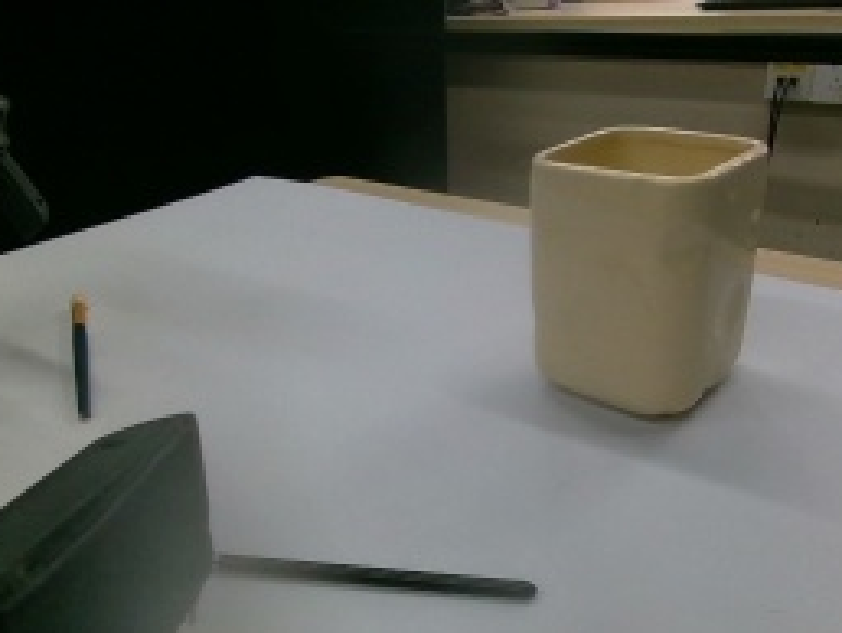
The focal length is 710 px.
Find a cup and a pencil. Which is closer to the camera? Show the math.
Cup: at (647, 194), depth ≈ 26.3 cm
Pencil: at (86, 406), depth ≈ 35.1 cm
Comparison: 26.3 < 35.1
Closer: cup
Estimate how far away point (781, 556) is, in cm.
24.4
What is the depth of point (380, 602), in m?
0.237
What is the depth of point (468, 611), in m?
0.231
